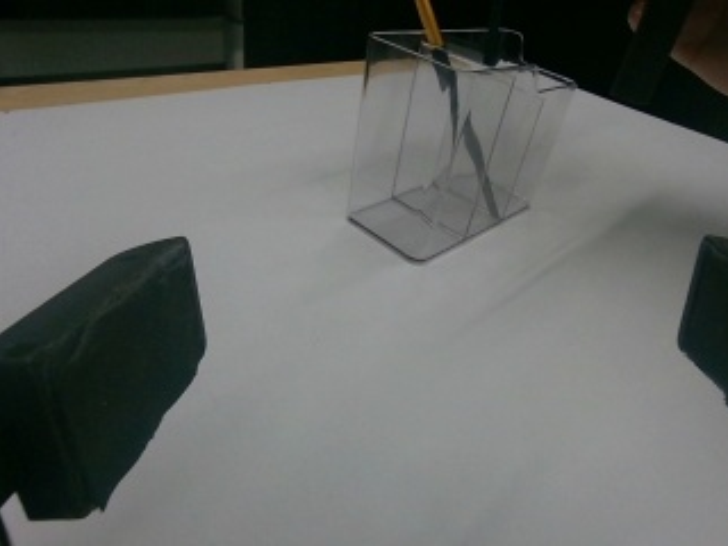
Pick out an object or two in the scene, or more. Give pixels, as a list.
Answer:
- clear plastic holder (453, 149)

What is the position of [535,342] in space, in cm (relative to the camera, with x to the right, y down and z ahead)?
(8.2, 3.3, 22.8)

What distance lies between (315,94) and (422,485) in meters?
0.383

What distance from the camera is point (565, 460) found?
17.7cm

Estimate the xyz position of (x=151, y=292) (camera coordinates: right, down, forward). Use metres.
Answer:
(-0.030, 0.003, 0.072)

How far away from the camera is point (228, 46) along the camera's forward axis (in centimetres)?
172.0

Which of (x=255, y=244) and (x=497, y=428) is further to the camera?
(x=255, y=244)

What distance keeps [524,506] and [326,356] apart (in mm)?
93

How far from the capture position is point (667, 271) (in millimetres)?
295

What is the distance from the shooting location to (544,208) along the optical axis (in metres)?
0.341

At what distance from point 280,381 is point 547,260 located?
0.580 feet

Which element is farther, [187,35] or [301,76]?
[187,35]

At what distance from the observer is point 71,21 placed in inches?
58.18

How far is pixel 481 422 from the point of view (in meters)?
0.187

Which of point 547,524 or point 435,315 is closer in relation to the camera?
point 547,524

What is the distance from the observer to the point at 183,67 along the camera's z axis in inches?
66.79

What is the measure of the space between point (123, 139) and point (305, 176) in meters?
0.119

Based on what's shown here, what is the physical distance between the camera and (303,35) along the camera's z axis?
5.757 feet
